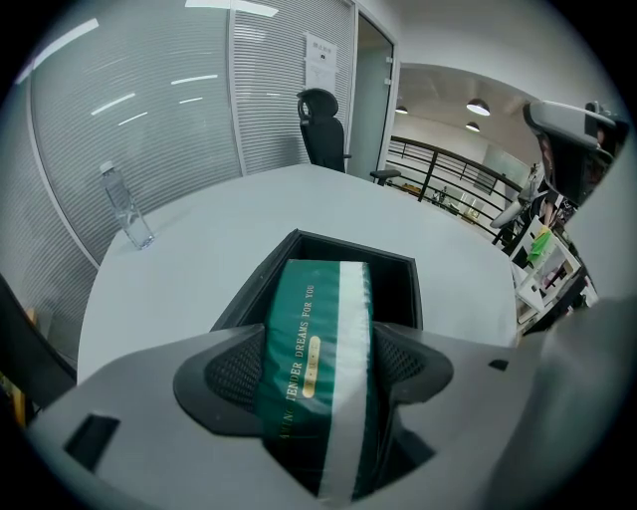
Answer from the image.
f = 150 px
**From the point at (287, 214), how far is the point at (369, 190) in millimeters? Format: JSON**
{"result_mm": 322}

**what depth is the point at (250, 240) at
[millimeters] Format: JSON**
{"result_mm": 287}

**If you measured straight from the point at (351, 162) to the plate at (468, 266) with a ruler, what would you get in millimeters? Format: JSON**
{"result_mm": null}

**I'd like to know which is nearer the camera: the point at (218, 163) or the green tissue pack. Format: JSON**
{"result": "green tissue pack"}

